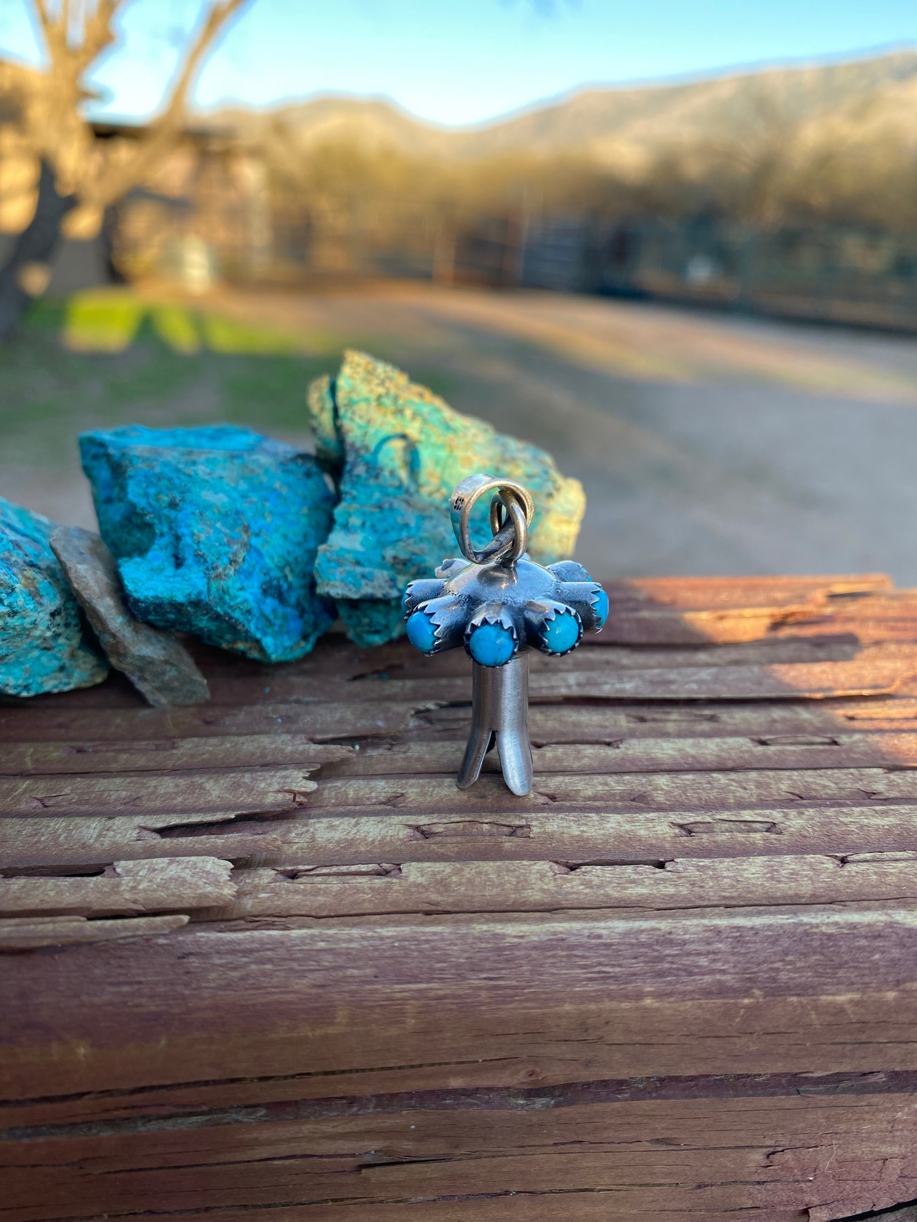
which farther the pendant stem near <500, 723> or the turquoise stone near <411, 489> ... The turquoise stone
spatial distance the pendant stem near <500, 723> to the gray flat stone near <122, 628> ... 5.6cm
the squash blossom pendant near <500, 621> depth from viewpoint ... 14.2cm
the spot at <150, 845>/the spot at <669, 706> closer to camera ... The spot at <150, 845>
nearer item, the spot at <297, 527> vs the spot at <511, 792> ... The spot at <511, 792>
the gray flat stone near <122, 628> depth from viewpoint ... 16.9cm
